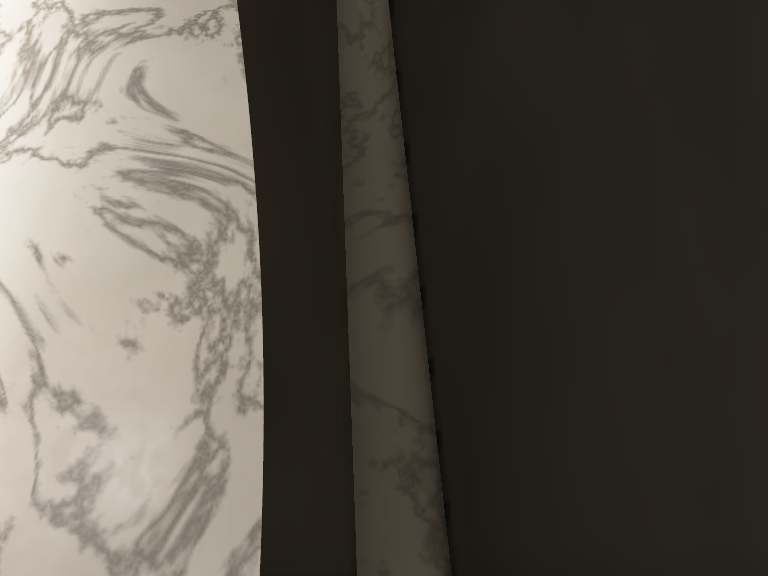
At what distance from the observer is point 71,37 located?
0.898 meters

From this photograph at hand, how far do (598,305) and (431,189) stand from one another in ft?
1.292

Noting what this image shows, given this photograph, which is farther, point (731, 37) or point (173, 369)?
point (173, 369)

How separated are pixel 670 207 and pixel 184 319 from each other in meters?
0.617

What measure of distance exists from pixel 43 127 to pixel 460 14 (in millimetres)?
717

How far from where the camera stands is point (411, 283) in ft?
2.290

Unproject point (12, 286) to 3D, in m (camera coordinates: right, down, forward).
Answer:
(-0.491, -0.002, 0.670)

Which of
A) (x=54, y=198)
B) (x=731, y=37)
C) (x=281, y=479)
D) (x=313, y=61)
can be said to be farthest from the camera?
(x=54, y=198)

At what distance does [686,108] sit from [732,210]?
0.114ft

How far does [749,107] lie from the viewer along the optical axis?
121 millimetres

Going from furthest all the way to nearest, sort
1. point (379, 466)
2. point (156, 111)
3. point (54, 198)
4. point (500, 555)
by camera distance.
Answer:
point (156, 111) > point (54, 198) > point (379, 466) > point (500, 555)

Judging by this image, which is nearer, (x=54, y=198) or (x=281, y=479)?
(x=281, y=479)

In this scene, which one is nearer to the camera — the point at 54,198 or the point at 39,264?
the point at 39,264

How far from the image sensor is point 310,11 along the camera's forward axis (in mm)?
61

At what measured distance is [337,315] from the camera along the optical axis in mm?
133

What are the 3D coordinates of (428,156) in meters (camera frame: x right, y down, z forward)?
(0.051, -0.151, 0.584)

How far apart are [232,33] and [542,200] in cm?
86.6

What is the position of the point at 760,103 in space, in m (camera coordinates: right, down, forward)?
(0.087, -0.043, 0.118)

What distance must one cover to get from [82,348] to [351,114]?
0.528 metres

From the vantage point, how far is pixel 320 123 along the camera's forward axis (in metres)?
0.076

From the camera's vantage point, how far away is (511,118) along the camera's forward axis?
29.2 centimetres

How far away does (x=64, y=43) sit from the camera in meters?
0.890

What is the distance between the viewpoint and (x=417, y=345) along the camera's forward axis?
2.153 feet
